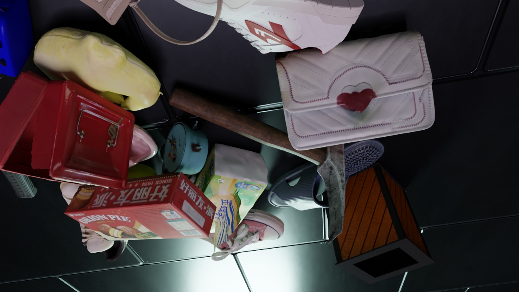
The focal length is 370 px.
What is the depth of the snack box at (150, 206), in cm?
63.6
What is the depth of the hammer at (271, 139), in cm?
56.6
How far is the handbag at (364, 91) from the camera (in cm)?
52.1
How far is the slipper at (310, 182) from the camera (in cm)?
72.7
